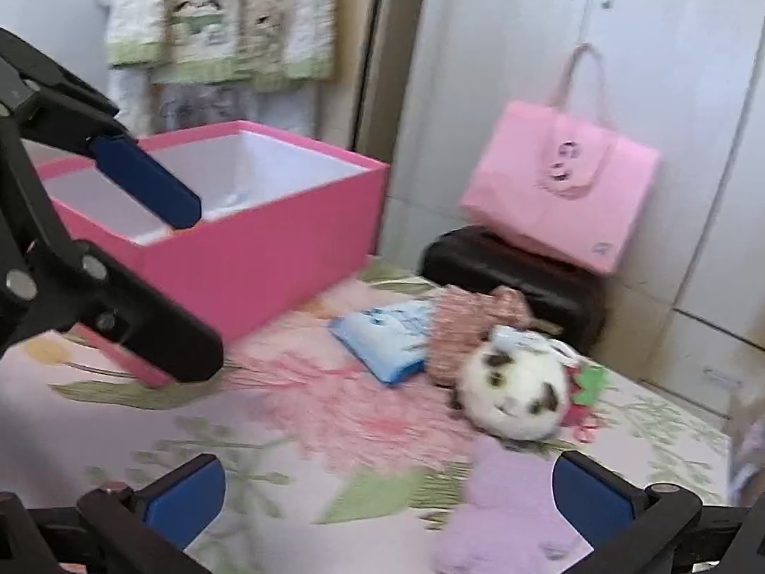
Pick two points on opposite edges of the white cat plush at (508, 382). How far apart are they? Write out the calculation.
True size ≈ 7.7 cm
Endpoints: (462, 367), (569, 402)
Size in pixels = √((569 − 462)² + (402 − 367)²) = 113 px
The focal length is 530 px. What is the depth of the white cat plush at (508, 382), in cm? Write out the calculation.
Depth = focal length × true size / size in pixels = 530 × 7.7 / 113 = 36.1 cm
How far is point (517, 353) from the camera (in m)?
0.346
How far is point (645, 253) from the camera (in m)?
0.995
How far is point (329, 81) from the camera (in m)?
1.294
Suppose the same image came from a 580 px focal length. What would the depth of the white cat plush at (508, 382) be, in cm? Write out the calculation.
Depth = focal length × true size / size in pixels = 580 × 7.7 / 113 = 39.5 cm
